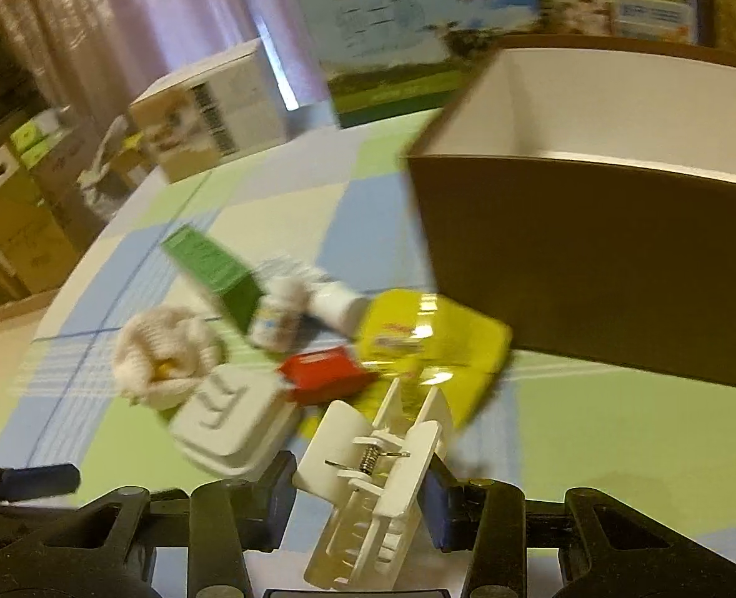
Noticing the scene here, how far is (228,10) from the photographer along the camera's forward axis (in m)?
1.259

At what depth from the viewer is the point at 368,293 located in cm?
32.9

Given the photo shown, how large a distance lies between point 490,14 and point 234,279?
429 mm

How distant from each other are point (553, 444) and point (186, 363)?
226 mm

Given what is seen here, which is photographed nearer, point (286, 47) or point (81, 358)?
point (81, 358)

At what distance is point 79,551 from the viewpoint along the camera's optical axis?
56 millimetres

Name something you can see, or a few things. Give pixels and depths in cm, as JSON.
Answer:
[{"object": "brown bin", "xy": [639, 269], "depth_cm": 18.3}, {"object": "white clip", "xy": [373, 503], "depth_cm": 12.6}]

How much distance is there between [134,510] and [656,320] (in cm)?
22.4

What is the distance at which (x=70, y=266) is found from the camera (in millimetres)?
1075

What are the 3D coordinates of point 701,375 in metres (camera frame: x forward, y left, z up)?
(0.202, -0.180, -0.035)

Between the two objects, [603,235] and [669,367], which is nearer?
[603,235]

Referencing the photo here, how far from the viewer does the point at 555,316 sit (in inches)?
8.98

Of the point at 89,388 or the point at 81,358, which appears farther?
the point at 81,358

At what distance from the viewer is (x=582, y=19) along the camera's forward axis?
1.529 feet

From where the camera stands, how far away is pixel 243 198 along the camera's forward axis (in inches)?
19.62

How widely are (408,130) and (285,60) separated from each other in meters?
1.102

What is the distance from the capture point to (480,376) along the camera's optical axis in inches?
9.19

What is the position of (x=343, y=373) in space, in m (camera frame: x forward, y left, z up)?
(0.242, 0.012, -0.039)
